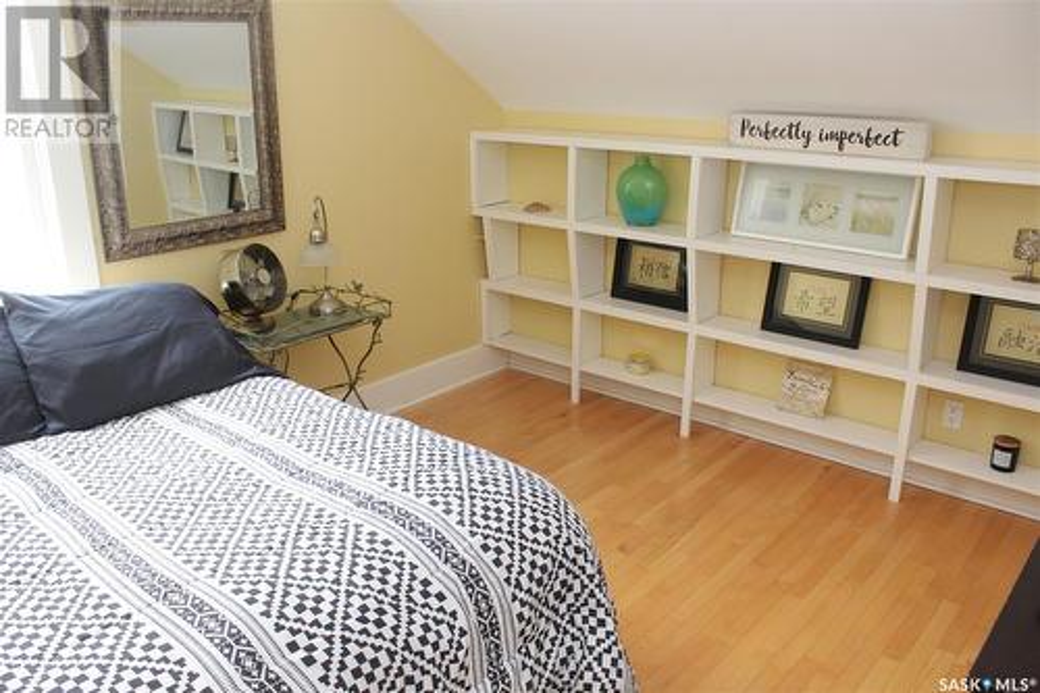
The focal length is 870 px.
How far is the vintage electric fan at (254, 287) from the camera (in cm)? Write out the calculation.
Endpoints: (253, 242), (253, 330)
Real size: about 30.3 cm
Size in the image = 330 - 242 = 88 px
Distance from the camera = focal length * real size / size in the image = 870 * 30.3 / 88 = 299.6 cm
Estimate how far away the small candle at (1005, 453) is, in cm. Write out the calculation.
Endpoints: (1008, 434), (1001, 472)
Real size: about 12.8 cm
Size in the image = sqrt((1008 - 1001)^2 + (472 - 434)^2) = 39 px
Distance from the camera = focal length * real size / size in the image = 870 * 12.8 / 39 = 285.5 cm
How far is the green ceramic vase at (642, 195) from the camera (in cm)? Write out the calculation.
Endpoints: (642, 155), (642, 227)
Real size: about 29.0 cm
Size in the image = 227 - 155 = 72 px
Distance from the camera = focal length * real size / size in the image = 870 * 29.0 / 72 = 350.4 cm
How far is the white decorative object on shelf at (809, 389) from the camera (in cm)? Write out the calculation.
Endpoints: (780, 384), (831, 393)
Real size: about 20.2 cm
Size in the image = sqrt((831 - 780)^2 + (393 - 384)^2) = 52 px
Distance from the camera = focal length * real size / size in the image = 870 * 20.2 / 52 = 338.0 cm
